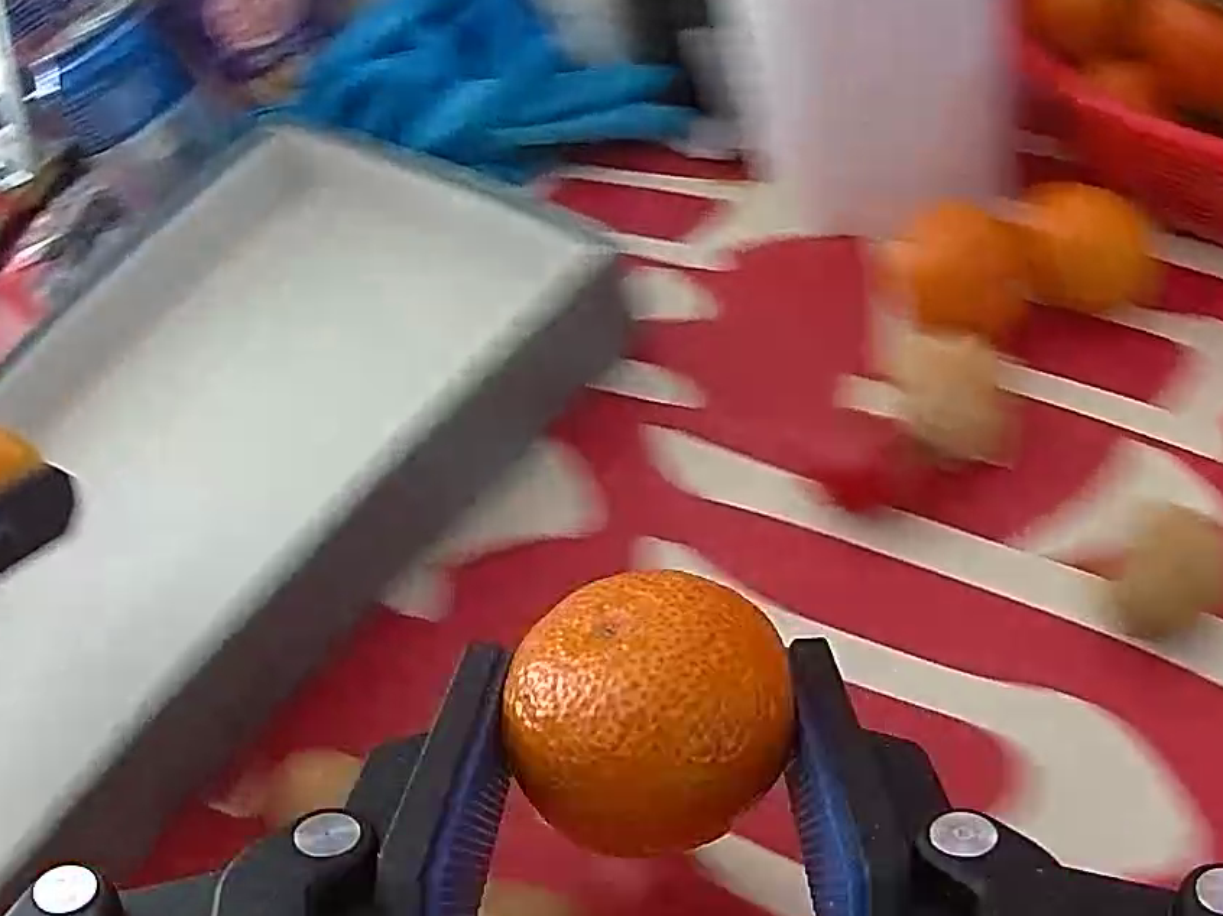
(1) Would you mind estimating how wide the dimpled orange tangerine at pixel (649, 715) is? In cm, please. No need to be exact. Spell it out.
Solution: Three centimetres
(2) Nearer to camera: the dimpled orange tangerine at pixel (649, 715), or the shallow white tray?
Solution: The dimpled orange tangerine
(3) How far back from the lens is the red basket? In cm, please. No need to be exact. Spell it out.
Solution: Nineteen centimetres
